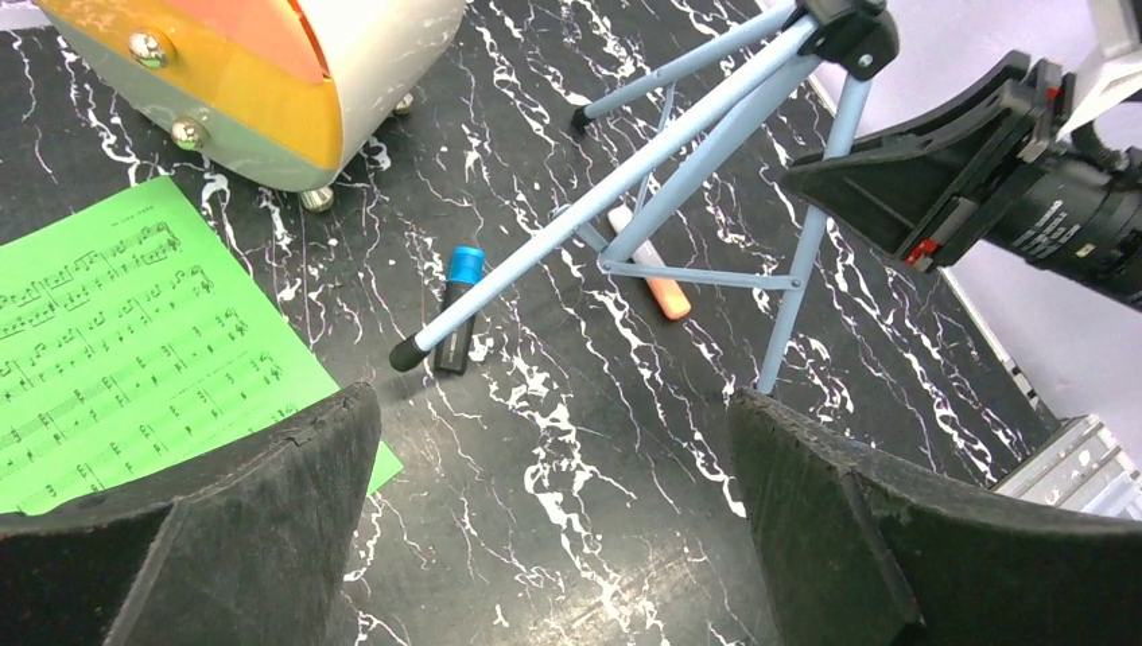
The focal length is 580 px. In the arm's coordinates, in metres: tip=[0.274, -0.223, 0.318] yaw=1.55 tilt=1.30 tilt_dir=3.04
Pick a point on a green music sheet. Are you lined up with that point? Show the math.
Green music sheet: pixel (133, 337)
Going straight down, the gripper lands at: (431, 514)
Error right in the picture ~ -0.215 m
Error up in the picture ~ 0.111 m
Picture right, in the arm's axes = (cos(yaw), sin(yaw)) = (cos(1.55), sin(1.55)) = (0.021, 1.000)
Picture up, in the arm's axes = (-sin(yaw), cos(yaw)) = (-1.000, 0.021)
Move = error right * picture right + error up * picture up = -0.215 * (0.021, 1.000) + 0.111 * (-1.000, 0.021) = (-0.116, -0.213) m
Target = tip + move = (0.274, -0.223) + (-0.116, -0.213) = (0.158, -0.436) m
Distance to move = sqrt((-0.116)**2 + (-0.213)**2) = 0.243 m
Lined up (within 0.02 m)? 0.243 >= 0.02, so no
